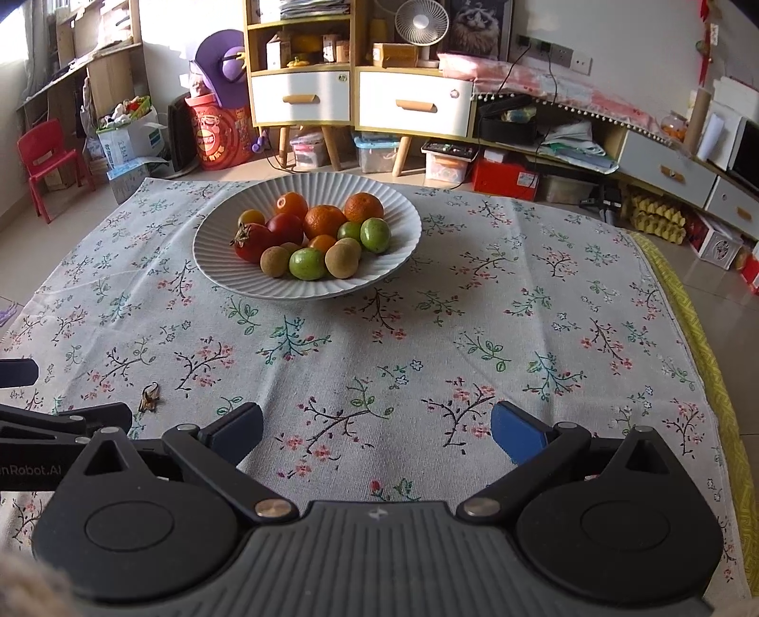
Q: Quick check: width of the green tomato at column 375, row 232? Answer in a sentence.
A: The green tomato at column 375, row 232 is roughly 0.025 m across.
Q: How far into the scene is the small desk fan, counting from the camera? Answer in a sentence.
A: Seen from the camera, the small desk fan lies at a depth of 0.821 m.
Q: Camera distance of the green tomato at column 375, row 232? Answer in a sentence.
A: The green tomato at column 375, row 232 sits 0.282 m from the camera.
